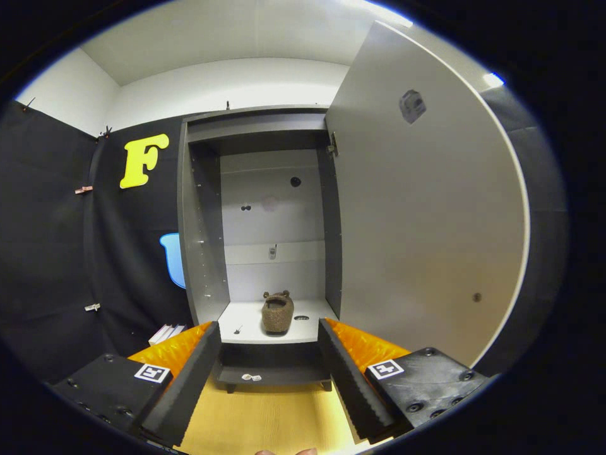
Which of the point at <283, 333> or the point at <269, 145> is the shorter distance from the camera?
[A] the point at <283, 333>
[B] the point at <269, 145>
[A]
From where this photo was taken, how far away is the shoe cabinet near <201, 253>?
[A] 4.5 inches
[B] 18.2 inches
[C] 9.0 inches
[B]
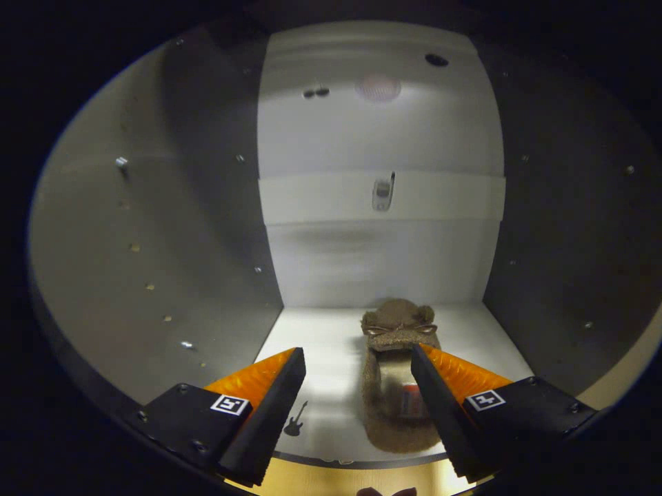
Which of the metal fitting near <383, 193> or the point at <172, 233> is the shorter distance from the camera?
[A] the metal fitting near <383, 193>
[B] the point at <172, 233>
[B]
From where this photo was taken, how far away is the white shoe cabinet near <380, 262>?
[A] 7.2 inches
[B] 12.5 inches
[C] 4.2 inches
[B]
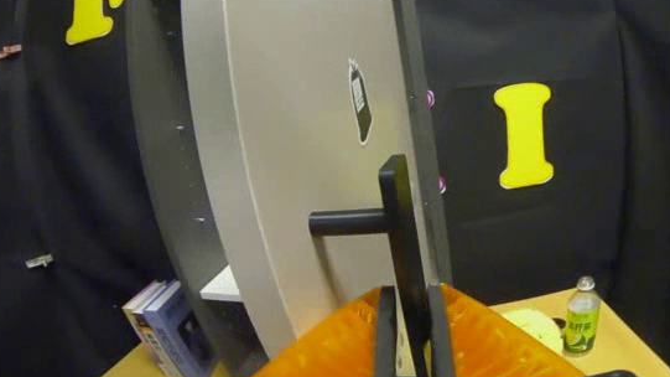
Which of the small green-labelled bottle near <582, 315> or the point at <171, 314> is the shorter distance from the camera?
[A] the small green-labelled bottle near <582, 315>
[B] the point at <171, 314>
[A]
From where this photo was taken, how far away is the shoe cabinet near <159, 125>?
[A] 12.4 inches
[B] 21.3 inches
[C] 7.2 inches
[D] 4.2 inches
[B]
